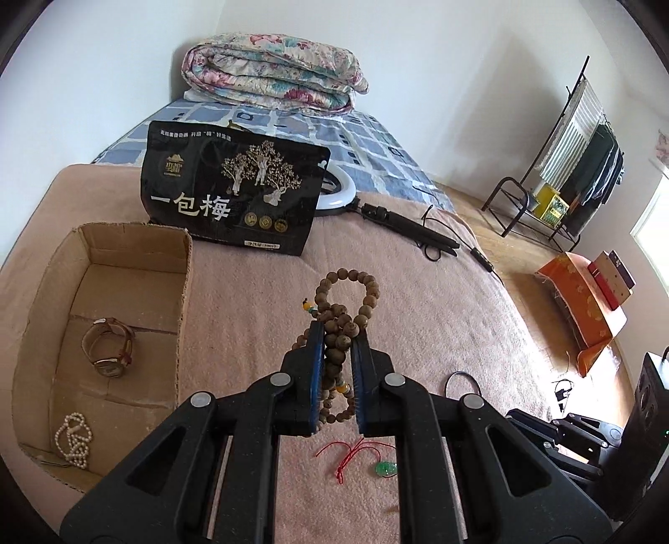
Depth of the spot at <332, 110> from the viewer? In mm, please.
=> 935 mm
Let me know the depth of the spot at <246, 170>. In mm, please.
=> 276 mm
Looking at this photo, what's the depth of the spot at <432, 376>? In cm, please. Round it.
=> 29 cm
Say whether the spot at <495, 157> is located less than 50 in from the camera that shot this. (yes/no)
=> no
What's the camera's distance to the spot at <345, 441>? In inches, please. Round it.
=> 8 in
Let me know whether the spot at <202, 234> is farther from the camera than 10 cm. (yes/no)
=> yes
